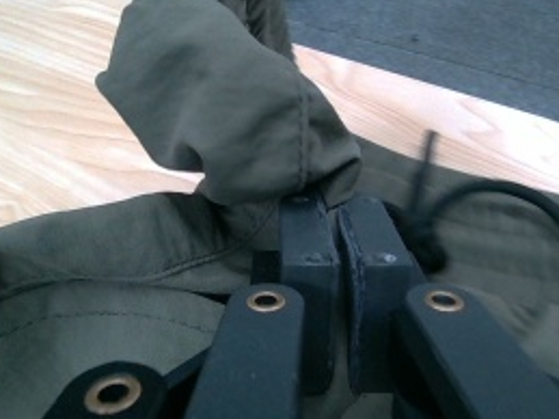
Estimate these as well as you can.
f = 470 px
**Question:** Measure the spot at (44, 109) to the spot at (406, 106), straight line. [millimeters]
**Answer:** about 244 millimeters

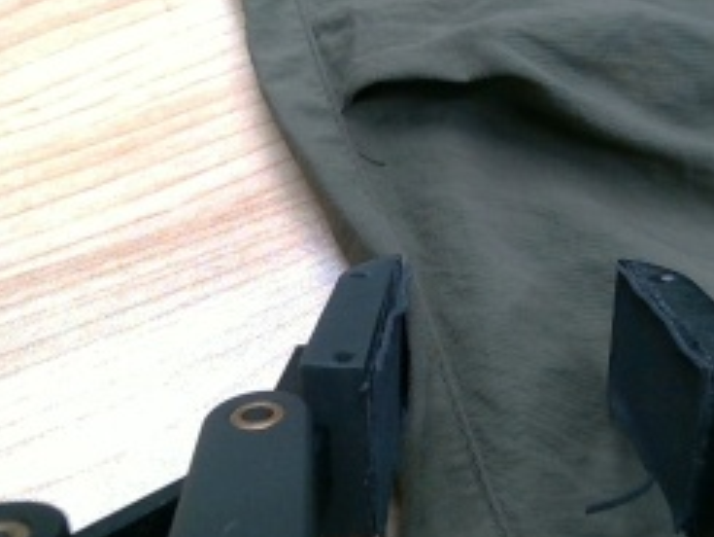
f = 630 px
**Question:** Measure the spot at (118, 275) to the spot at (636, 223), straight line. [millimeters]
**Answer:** about 93 millimeters

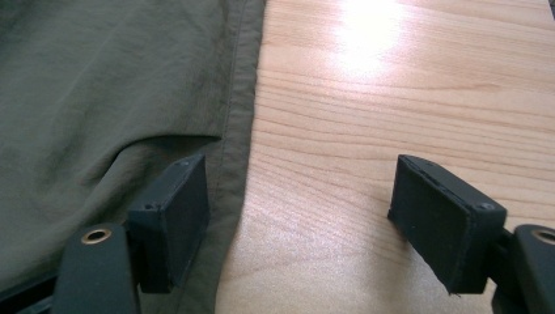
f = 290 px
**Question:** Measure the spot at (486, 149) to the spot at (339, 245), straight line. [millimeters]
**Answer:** about 77 millimeters

